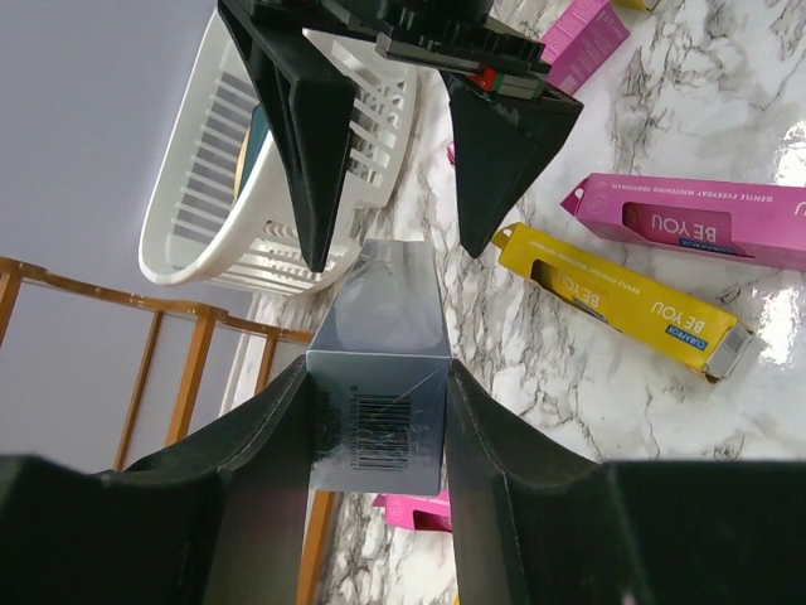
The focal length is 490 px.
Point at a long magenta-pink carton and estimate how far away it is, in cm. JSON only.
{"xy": [737, 221], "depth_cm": 25.6}
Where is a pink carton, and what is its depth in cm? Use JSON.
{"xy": [588, 32], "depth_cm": 36.1}
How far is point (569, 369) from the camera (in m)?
0.34
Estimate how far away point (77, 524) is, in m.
0.04
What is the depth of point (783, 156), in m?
0.28
